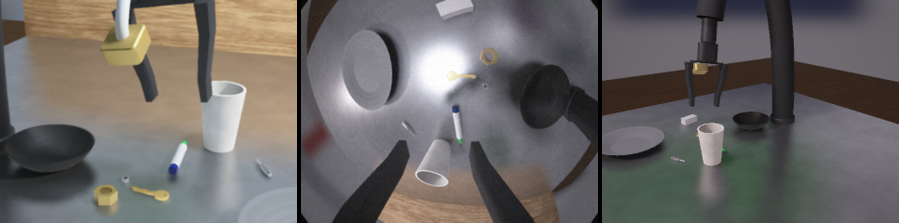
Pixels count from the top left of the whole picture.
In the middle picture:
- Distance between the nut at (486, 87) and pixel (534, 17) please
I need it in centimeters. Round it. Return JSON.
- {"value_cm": 17}
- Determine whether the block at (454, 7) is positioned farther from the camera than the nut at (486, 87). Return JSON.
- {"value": false}
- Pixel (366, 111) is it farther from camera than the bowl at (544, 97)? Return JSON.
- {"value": true}
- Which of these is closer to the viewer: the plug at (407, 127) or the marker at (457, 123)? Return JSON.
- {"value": "marker"}
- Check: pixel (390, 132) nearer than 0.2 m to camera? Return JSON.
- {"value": false}
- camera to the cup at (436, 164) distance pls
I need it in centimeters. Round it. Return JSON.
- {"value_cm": 19}
